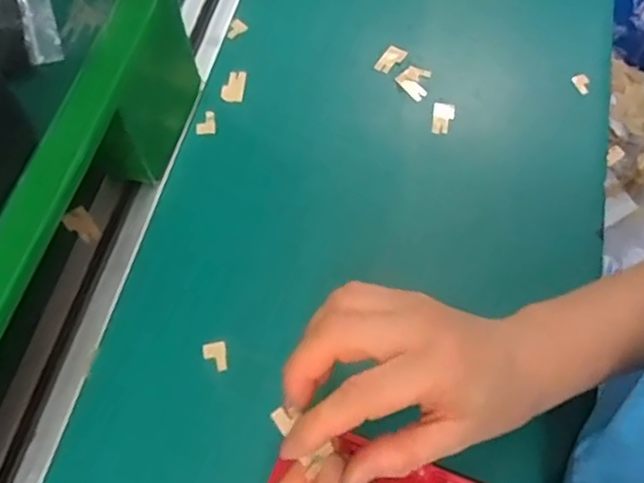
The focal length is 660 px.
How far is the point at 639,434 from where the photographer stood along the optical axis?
0.282m

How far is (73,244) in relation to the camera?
0.438 meters

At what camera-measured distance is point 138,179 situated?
0.449 m

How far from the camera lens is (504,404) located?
0.296 m

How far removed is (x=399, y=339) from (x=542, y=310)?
90 millimetres

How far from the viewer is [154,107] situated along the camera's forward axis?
47.6cm

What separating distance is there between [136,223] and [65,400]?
11.6 cm

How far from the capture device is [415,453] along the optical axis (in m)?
0.286

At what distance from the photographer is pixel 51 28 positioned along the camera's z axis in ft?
1.245

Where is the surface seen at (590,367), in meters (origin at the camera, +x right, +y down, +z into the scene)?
(0.133, 0.062, 0.314)

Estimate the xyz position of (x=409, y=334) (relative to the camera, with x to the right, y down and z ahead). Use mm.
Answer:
(40, 41, 289)

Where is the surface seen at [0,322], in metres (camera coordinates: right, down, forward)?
(-0.157, 0.039, 0.345)

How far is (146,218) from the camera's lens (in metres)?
0.449

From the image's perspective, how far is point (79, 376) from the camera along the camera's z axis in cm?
40.9
